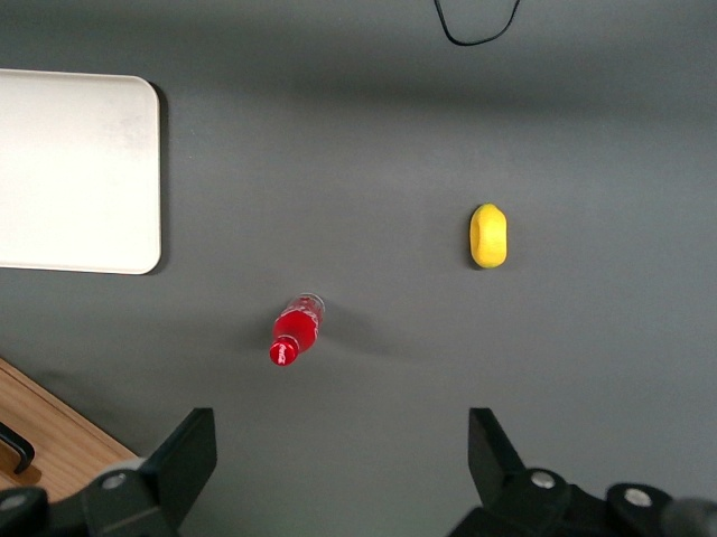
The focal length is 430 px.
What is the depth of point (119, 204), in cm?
60.6
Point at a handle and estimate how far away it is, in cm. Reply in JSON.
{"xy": [24, 448], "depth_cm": 51.7}
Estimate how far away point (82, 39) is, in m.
0.576
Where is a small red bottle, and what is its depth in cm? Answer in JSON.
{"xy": [297, 324], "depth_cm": 49.5}
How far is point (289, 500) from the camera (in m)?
0.672
